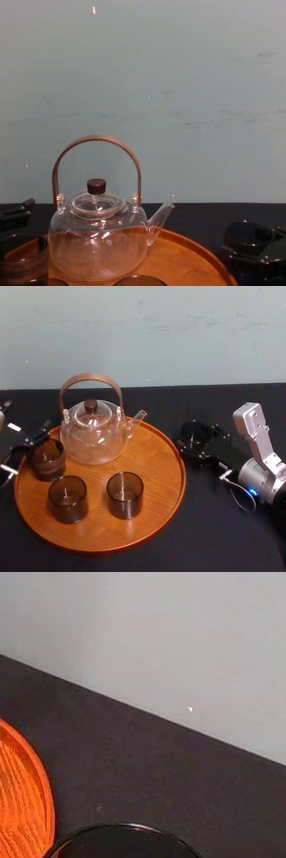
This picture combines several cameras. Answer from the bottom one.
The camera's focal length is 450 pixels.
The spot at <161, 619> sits 384 millimetres from the camera.
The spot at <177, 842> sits 181 millimetres from the camera.
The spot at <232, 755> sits 368 millimetres from the camera.
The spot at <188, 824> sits 284 millimetres from the camera.
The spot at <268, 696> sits 358 millimetres from the camera.
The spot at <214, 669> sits 374 millimetres from the camera.
